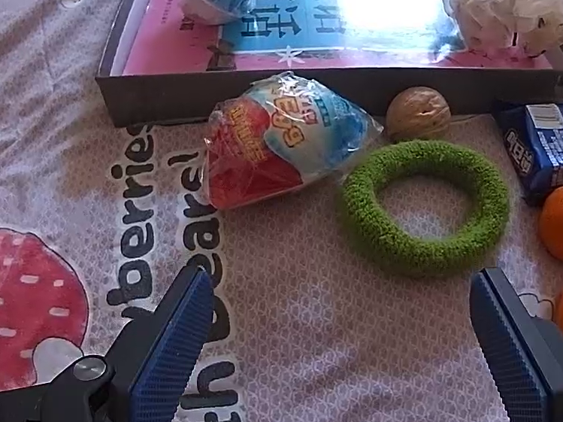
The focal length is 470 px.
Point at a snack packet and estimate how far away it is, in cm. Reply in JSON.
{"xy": [284, 135], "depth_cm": 18.6}
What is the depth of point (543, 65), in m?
0.302
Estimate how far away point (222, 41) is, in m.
0.285
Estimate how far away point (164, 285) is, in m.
0.178
